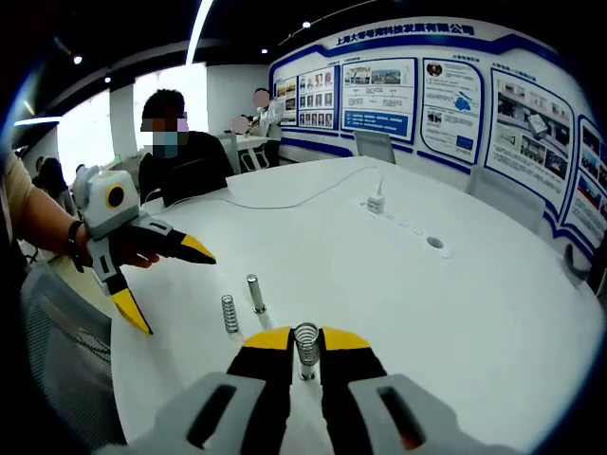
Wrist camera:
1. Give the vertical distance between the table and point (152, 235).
Around 4.2 inches
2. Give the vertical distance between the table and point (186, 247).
Around 3.5 inches
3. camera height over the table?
Around 8.2 inches
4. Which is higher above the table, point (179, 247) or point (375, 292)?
Point (179, 247)
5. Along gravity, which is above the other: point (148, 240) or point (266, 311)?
Point (148, 240)
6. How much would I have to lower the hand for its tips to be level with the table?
Around 3.5 inches
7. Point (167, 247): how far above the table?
Around 3.6 inches
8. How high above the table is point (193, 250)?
Around 3.3 inches
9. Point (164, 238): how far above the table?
Around 4.0 inches
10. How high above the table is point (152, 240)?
Around 4.0 inches
